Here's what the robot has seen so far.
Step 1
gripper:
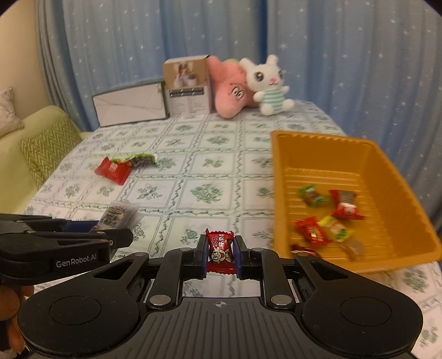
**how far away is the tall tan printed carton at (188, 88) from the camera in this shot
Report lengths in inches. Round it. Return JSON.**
{"result_in": 22}

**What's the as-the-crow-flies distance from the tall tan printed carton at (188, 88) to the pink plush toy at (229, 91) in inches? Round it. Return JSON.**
{"result_in": 5}

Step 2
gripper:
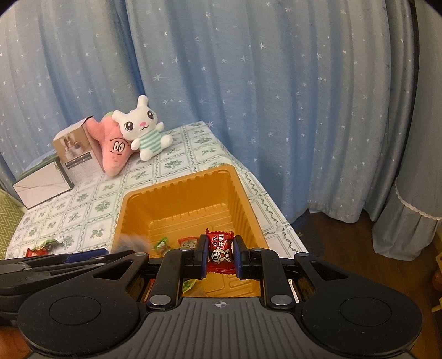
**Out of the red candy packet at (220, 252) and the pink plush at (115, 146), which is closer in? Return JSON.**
{"result": "red candy packet"}

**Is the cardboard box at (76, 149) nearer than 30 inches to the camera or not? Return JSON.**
{"result": true}

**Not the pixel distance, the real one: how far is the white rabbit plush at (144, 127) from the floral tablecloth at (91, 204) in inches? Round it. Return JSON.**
{"result_in": 10}

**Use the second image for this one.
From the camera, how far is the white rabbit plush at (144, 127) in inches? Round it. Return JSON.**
{"result_in": 21}

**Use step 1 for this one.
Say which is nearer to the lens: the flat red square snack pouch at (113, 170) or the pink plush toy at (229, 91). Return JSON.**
{"result": "flat red square snack pouch"}

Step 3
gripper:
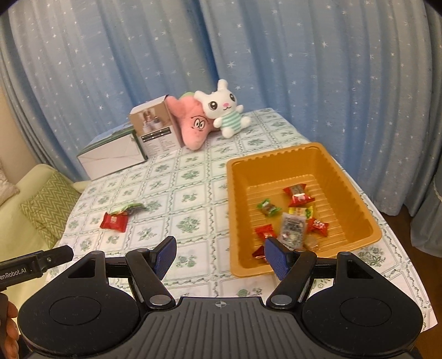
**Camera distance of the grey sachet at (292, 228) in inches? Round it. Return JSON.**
{"result_in": 12}

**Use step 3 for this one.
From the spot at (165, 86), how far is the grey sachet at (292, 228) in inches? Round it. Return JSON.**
{"result_in": 33}

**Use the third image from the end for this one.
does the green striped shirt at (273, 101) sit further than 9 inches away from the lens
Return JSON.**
{"result": true}

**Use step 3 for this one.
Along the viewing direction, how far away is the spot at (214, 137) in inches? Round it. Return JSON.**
{"result_in": 28}

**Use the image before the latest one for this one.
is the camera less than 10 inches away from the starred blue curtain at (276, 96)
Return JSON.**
{"result": false}

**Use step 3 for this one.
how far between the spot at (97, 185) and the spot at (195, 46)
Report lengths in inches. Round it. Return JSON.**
{"result_in": 25}

